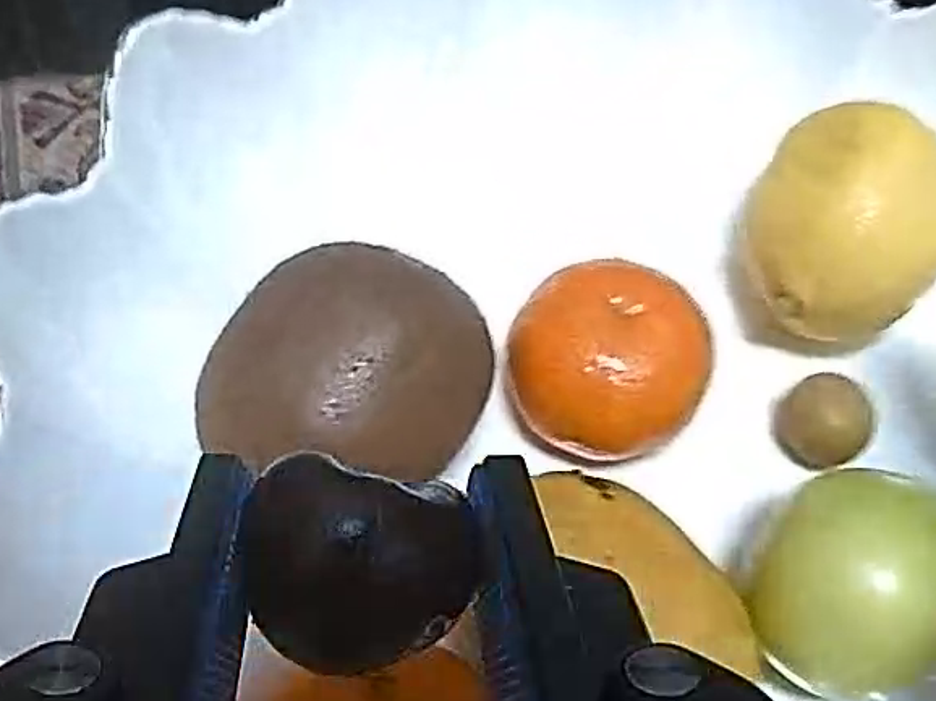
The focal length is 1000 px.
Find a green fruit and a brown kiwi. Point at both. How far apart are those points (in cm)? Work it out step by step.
Green fruit: at (855, 578), depth ≈ 16.2 cm
Brown kiwi: at (345, 361), depth ≈ 18.9 cm
Difference across the image ≈ 10.4 cm
Depth difference = 18.9 - 16.2 = 2.7 cm
Straight-line distance = √(difference across the image² + depth difference²) = √(10.4² + 2.7²) = 10.7 cm
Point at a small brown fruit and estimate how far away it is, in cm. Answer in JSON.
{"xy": [825, 421], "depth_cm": 20.9}
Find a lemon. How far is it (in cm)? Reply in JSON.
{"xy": [850, 219], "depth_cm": 20.7}
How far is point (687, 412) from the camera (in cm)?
21.0
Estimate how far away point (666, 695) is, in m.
0.074
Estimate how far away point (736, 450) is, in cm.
22.4
